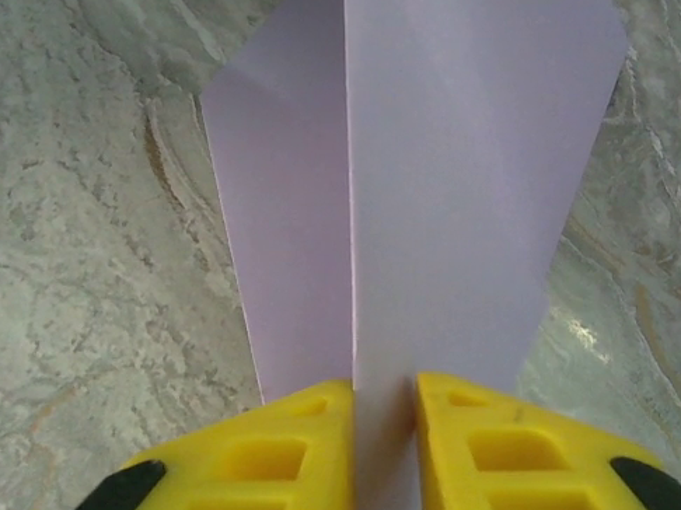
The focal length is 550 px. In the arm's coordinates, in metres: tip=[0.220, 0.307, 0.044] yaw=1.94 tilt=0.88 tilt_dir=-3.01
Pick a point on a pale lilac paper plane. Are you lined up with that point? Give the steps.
Pale lilac paper plane: at (404, 123)
Where the gripper would land if it went straight down: (389, 402)
Gap right in the picture ~ 0.000 m
Gap up in the picture ~ 0.048 m
Picture right, in the arm's axes = (cos(yaw), sin(yaw)) = (cos(1.94), sin(1.94)) = (-0.361, 0.933)
Picture up, in the arm's axes = (-sin(yaw), cos(yaw)) = (-0.933, -0.361)
Move = gap right * picture right + gap up * picture up = 0.000 * (-0.361, 0.933) + 0.048 * (-0.933, -0.361) = (-0.045, -0.017) m
New position = tip + move = (0.220, 0.307) + (-0.045, -0.017) = (0.175, 0.290) m
Length of the move = sqrt((-0.045)**2 + (-0.017)**2) = 0.048 m
Lined up (within 0.02 m)? 0.048 >= 0.02, so no
